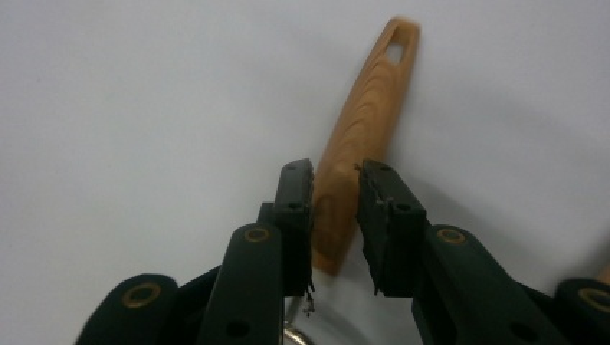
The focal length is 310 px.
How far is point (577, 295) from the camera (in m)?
0.060
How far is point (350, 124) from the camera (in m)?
0.110
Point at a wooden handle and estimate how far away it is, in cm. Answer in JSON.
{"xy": [358, 140], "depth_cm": 10.5}
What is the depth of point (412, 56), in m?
0.139
